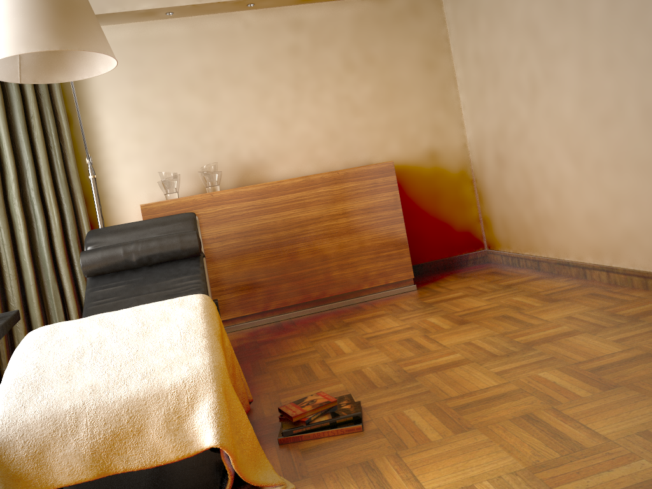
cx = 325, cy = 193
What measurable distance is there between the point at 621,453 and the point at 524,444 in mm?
241

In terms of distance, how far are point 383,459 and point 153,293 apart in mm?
1447

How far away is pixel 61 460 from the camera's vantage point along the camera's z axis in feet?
4.56

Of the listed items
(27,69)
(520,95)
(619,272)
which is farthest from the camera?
(520,95)

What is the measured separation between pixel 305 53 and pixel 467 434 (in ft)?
10.2

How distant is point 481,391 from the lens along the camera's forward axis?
1962 millimetres

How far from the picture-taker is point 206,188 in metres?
3.70

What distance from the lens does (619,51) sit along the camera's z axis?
108 inches

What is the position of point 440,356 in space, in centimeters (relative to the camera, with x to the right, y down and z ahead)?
(49, 70, 240)

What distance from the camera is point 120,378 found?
1521mm

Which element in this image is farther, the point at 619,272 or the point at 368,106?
the point at 368,106

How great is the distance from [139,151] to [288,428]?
2.59 m

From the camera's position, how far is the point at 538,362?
7.01 feet

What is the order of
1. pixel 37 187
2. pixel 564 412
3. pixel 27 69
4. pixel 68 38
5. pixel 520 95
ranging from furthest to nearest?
pixel 520 95, pixel 37 187, pixel 27 69, pixel 68 38, pixel 564 412

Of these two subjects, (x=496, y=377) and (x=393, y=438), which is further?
(x=496, y=377)

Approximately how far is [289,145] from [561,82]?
1.88 meters

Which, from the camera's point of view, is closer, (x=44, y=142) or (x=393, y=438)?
(x=393, y=438)

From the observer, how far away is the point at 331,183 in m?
3.73

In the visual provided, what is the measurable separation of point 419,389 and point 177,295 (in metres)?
1.20

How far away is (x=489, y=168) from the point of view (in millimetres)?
4172

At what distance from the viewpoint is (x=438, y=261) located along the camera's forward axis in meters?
4.34

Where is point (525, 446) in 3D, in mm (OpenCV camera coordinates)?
(549, 695, 1545)

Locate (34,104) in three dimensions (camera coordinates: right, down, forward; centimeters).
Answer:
(-178, -55, 344)
